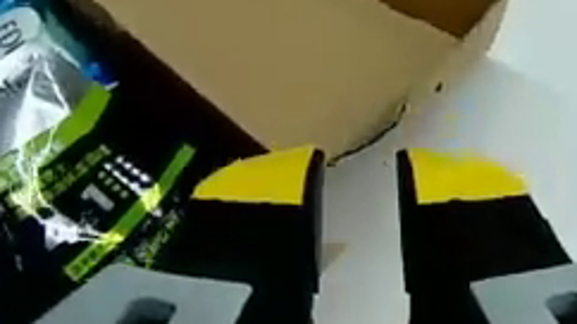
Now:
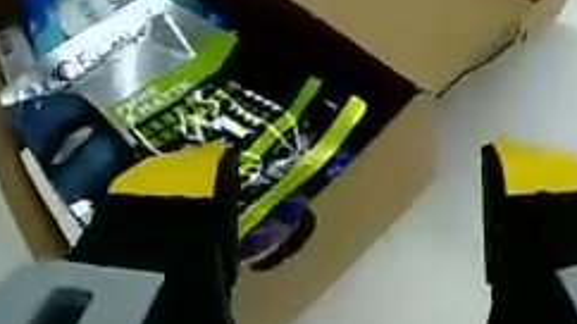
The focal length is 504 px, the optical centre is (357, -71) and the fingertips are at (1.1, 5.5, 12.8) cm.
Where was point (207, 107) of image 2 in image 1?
[76, 173]
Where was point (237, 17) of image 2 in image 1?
[118, 69]
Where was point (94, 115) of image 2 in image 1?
out of view
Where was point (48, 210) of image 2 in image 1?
out of view
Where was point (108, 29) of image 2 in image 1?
out of view
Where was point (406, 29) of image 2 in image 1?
[308, 80]
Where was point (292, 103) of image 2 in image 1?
[162, 174]
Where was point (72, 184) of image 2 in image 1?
out of view
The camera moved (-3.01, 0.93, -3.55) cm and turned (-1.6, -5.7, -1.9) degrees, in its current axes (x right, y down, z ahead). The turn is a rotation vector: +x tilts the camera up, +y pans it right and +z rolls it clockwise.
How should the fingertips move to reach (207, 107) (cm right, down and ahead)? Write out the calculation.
Same point in image 1: (76, 173)
Lens distortion: too large to triangulate
Depth by eye ≈ 20.8 cm
Right of the camera ≈ -6.7 cm
Down from the camera ≈ 8.0 cm
From the fingertips = (right, down, depth) - fingertips = (-6.7, 8.0, 20.8) - (1.1, 5.5, 12.8) = (-7.8, 2.5, 8.0) cm
Between the fingers? no
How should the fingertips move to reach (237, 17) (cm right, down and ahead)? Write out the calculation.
Same point in image 1: (118, 69)
Lens distortion: too large to triangulate
Depth by eye ≈ 27.0 cm
Right of the camera ≈ -6.7 cm
Down from the camera ≈ 4.9 cm
From the fingertips = (right, down, depth) - fingertips = (-6.7, 4.9, 27.0) - (1.1, 5.5, 12.8) = (-7.8, -0.6, 14.2) cm
Between the fingers? no
